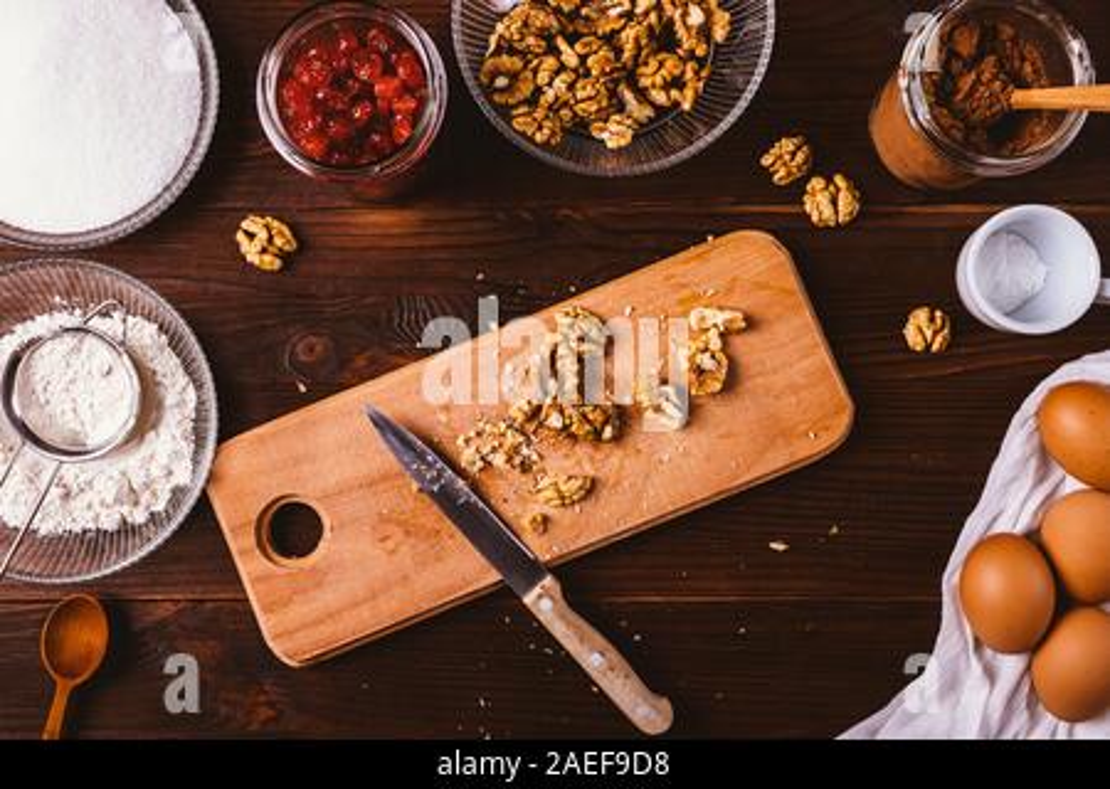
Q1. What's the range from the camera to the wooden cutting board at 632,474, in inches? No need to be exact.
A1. approx. 33 inches

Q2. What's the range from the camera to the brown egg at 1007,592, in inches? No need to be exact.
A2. approx. 31 inches

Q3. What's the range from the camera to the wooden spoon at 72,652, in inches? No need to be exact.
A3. approx. 33 inches

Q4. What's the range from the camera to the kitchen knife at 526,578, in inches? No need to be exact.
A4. approx. 32 inches

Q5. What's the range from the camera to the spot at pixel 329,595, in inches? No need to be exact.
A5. approx. 33 inches

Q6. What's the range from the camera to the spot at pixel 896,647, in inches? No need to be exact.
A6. approx. 33 inches

